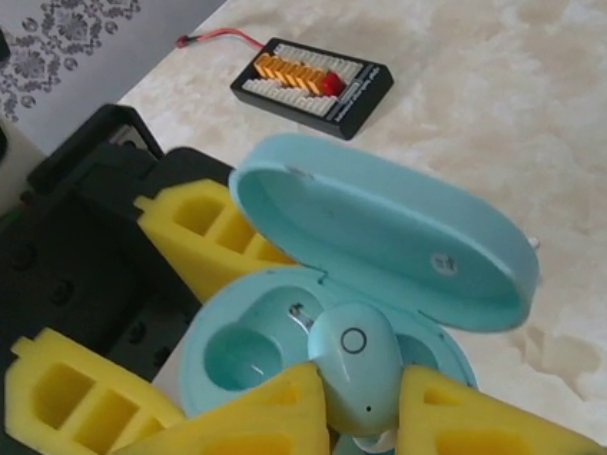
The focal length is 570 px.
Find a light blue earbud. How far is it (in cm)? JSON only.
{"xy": [357, 365], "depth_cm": 8.6}
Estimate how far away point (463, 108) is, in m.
0.421
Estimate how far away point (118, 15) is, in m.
0.627
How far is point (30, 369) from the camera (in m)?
0.109
